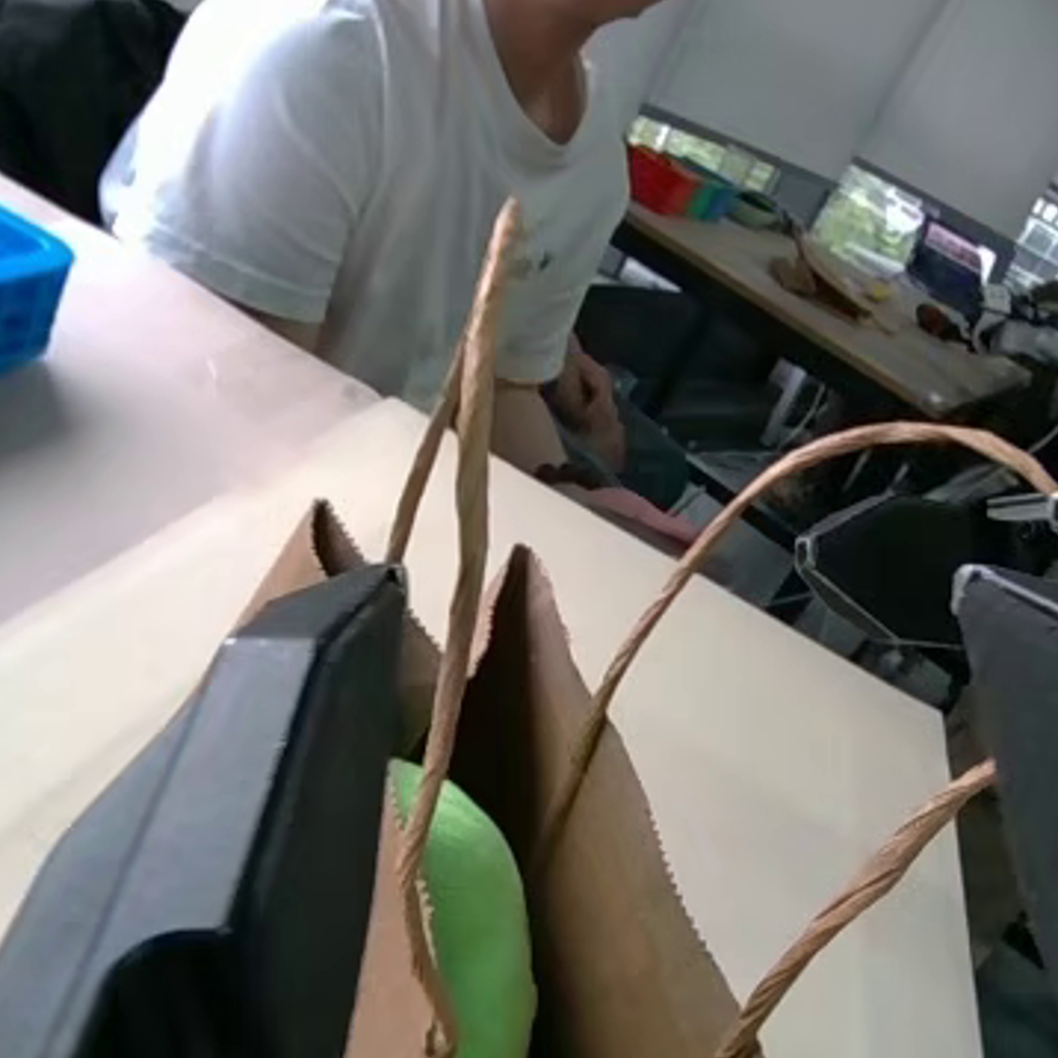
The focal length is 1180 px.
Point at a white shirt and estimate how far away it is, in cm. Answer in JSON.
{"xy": [332, 146], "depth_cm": 77.2}
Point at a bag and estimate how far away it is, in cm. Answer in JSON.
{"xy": [36, 57], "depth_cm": 86.5}
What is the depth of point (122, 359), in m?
0.608
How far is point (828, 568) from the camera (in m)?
0.218
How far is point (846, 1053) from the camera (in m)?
0.397
